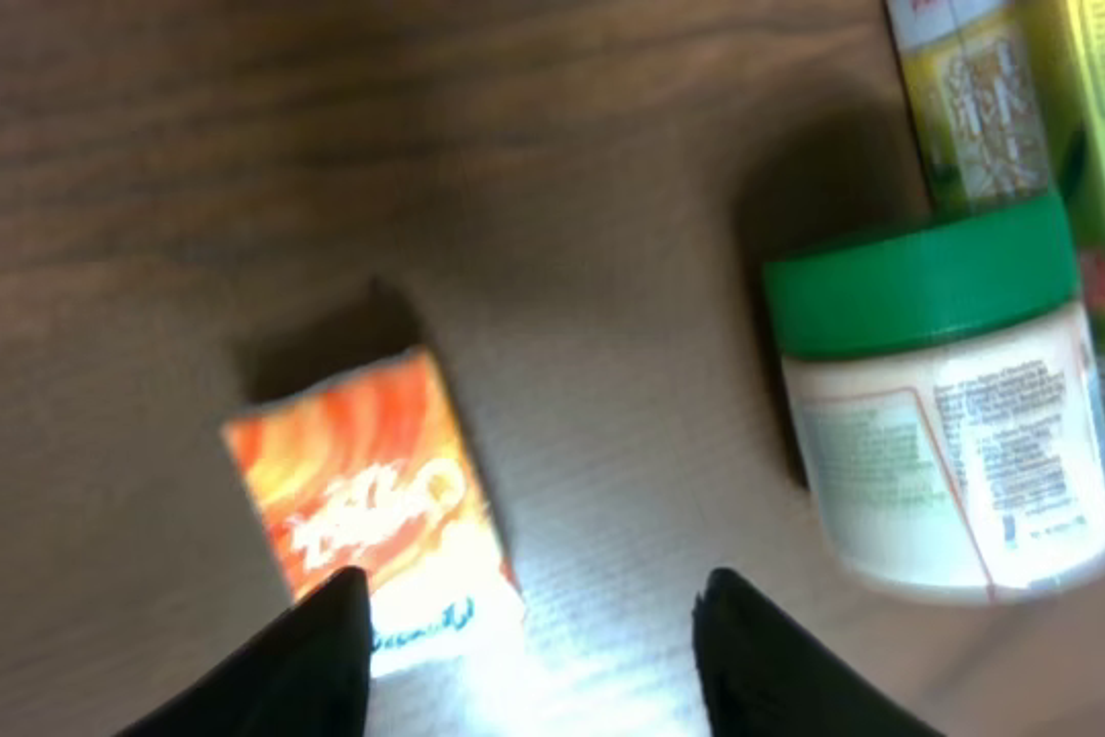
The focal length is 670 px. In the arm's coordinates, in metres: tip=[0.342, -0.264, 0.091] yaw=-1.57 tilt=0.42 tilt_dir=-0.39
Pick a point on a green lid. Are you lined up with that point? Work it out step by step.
Green lid: at (927, 285)
Spot straight below the gripper: (478, 487)
Error right in the image ≈ 0.089 m
Error up in the image ≈ 0.049 m
Image right, in the arm's axes = (cos(yaw), sin(yaw)) = (cos(-1.57), sin(-1.57)) = (0.001, -1.000)
Image up, in the arm's axes = (-sin(yaw), cos(yaw)) = (1.000, 0.001)
Move = error right * image right + error up * image up = 0.089 * (0.001, -1.000) + 0.049 * (1.000, 0.001) = (0.049, -0.089) m
New position = tip + move = (0.342, -0.264) + (0.049, -0.089) = (0.391, -0.353) m
Length of the move = sqrt(0.049^2 + (-0.089)^2) = 0.102 m
Lined up (within 0.02 m)? 0.102 >= 0.02, so no
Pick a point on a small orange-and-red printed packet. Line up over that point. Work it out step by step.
Small orange-and-red printed packet: at (371, 510)
Spot straight below the gripper: (478, 487)
Error right in the image ≈ -0.025 m
Error up in the image ≈ -0.005 m
Image right, in the arm's axes = (cos(yaw), sin(yaw)) = (cos(-1.57), sin(-1.57)) = (0.001, -1.000)
Image up, in the arm's axes = (-sin(yaw), cos(yaw)) = (1.000, 0.001)
Move = error right * image right + error up * image up = -0.025 * (0.001, -1.000) + (-0.005) * (1.000, 0.001) = (-0.005, 0.025) m
New position = tip + move = (0.342, -0.264) + (-0.005, 0.025) = (0.337, -0.239) m
Length of the move = sqrt((-0.005)^2 + 0.025^2) = 0.025 m
Lined up before moving (within 0.02 m)? 0.025 >= 0.02, so no
